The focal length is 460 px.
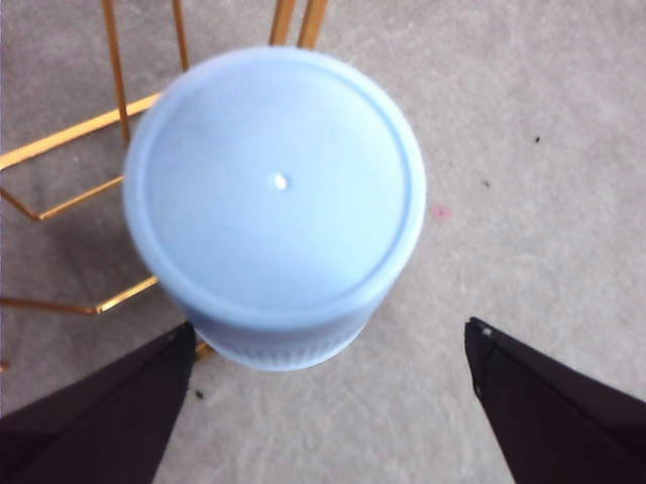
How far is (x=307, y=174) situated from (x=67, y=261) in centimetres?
17.2

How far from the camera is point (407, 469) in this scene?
220 millimetres

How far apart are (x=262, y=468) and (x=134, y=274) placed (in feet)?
0.351

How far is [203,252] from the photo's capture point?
0.080m

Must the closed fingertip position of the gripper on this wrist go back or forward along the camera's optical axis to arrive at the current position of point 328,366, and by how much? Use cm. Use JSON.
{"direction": "forward", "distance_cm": 9.3}

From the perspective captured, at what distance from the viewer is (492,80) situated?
30.2 centimetres

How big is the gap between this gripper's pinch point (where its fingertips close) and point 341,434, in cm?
10.7

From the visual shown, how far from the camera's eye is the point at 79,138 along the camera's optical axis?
229 mm

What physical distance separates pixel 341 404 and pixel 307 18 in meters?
0.169

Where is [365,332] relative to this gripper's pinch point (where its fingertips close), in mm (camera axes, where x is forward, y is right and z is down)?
(102, 18, 19)

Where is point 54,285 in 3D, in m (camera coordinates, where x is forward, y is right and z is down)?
(0.209, -0.125, 0.020)

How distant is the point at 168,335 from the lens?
0.119 meters

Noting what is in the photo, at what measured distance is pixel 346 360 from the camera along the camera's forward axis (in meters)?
0.228

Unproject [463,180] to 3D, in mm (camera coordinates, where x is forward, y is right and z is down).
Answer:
(274, 80, -37)

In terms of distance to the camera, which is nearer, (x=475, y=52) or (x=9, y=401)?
(x=9, y=401)

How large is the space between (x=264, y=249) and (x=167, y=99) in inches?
1.36

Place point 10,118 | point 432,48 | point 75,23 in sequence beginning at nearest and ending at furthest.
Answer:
point 10,118, point 75,23, point 432,48

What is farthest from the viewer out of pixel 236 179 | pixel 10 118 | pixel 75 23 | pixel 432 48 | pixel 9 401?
pixel 432 48

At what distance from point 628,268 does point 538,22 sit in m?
0.182

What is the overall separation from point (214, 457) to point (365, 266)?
160mm

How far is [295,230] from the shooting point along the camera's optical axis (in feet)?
0.277

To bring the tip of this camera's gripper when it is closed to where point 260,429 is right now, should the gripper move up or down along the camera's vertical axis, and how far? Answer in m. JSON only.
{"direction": "down", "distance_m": 0.059}

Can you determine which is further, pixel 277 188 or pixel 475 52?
pixel 475 52

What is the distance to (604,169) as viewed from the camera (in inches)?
11.85

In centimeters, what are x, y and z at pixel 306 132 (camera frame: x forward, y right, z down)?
(9.2, -0.5, -2.2)

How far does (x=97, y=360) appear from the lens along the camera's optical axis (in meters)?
0.205

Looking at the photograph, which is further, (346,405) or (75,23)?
(75,23)
